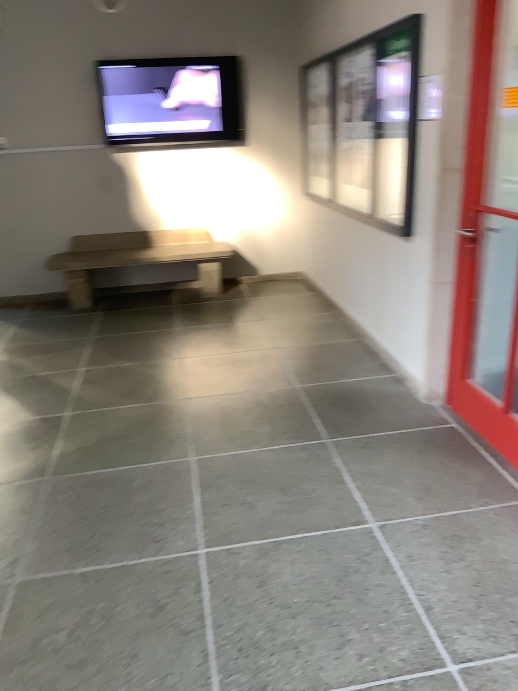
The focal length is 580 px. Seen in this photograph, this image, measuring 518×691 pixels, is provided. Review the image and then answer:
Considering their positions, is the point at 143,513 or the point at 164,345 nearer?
the point at 143,513

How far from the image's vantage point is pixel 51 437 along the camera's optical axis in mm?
3115

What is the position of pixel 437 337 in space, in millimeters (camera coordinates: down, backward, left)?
(-32, -3090, -949)

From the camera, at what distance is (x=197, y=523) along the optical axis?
7.77 ft

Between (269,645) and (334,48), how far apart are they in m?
3.98

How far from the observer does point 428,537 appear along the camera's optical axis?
2221 millimetres

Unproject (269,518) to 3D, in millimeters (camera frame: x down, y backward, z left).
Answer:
(721, -2379, -40)

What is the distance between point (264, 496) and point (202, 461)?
427 millimetres

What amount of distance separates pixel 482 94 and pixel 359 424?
1680 mm

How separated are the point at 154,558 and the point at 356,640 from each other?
81 centimetres

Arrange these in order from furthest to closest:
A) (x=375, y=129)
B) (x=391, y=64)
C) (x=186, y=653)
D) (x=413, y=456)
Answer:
(x=375, y=129)
(x=391, y=64)
(x=413, y=456)
(x=186, y=653)

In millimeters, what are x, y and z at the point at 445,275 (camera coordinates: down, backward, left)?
(-345, -2918, -937)

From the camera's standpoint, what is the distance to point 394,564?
6.88 feet

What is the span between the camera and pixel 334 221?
4.68 meters

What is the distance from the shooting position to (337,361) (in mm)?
3879

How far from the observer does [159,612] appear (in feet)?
6.37

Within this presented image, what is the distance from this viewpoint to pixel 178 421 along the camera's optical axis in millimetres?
3223

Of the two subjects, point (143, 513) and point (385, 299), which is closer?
point (143, 513)

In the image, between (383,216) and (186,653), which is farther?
(383,216)

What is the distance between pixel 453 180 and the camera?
272 cm

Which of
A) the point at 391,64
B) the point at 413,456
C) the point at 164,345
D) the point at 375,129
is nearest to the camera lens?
the point at 413,456

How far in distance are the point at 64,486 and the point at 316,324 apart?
2.51 metres

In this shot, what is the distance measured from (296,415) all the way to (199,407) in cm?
58
